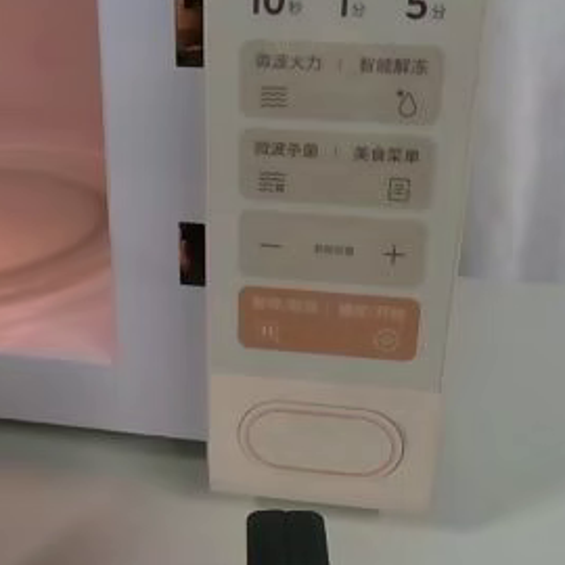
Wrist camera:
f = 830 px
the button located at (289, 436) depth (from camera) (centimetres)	29.1
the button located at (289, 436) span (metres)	0.058
